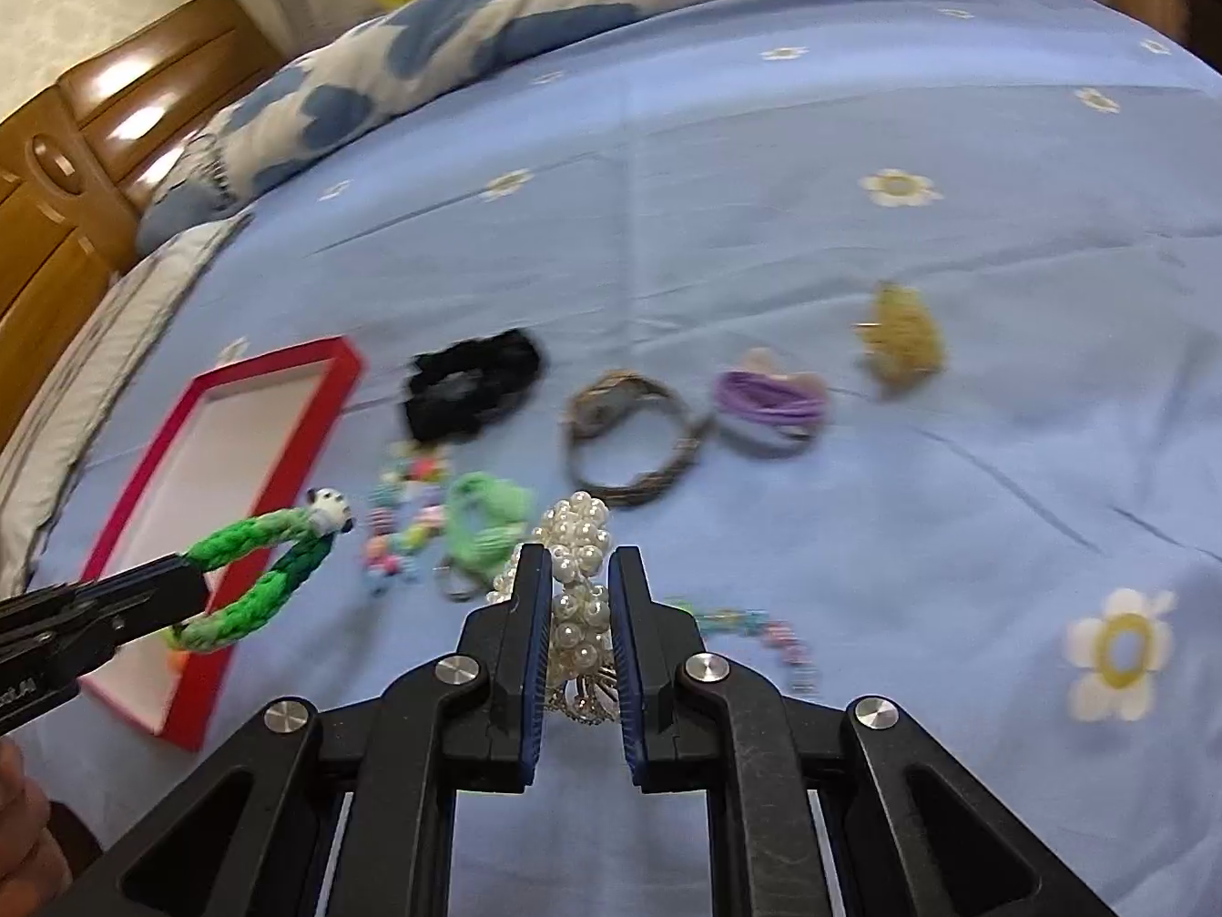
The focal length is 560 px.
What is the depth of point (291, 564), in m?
0.18
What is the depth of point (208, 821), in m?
0.04
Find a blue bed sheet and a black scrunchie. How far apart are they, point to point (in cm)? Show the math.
Blue bed sheet: at (888, 516), depth: about 18.2 cm
Black scrunchie: at (468, 385), depth: about 29.4 cm
Gap across the image: about 18.0 cm
Depth gap = 29.4 - 18.2 = 11.2 cm
Distance = sqrt(gap across the image^2 + depth gap^2) = sqrt(18.0^2 + 11.2^2) = 21.2 cm
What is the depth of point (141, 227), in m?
0.83
